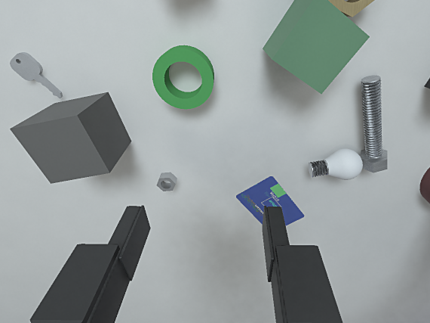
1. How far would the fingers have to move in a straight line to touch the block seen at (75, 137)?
13.0 centimeters.
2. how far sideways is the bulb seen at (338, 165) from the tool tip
Right by 12.3 centimeters.
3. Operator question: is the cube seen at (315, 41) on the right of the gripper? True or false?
True.
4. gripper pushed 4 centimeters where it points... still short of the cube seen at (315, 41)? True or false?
True.
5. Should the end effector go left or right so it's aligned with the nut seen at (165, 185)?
Left.
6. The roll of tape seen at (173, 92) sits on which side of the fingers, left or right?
Left.
